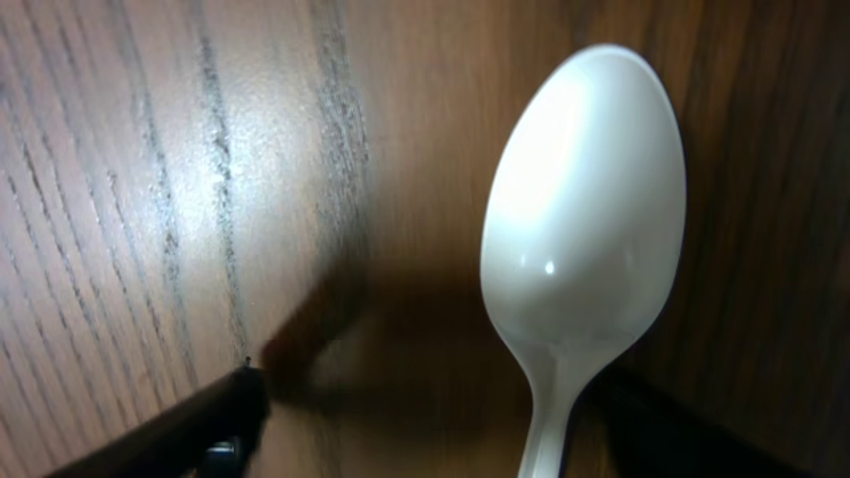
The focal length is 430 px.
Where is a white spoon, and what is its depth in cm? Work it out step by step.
Position in the image: (586, 206)
Opposite edges: (482, 247), (672, 278)
Size in the image = sqrt((672 - 482)^2 + (278 - 247)^2) = 193 px
Physical size ≈ 3.9 cm
Distance = focal length * physical size / size in the image = 430 * 3.9 / 193 = 8.7 cm
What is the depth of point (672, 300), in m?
0.088
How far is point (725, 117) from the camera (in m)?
0.076
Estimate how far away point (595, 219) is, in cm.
8.2
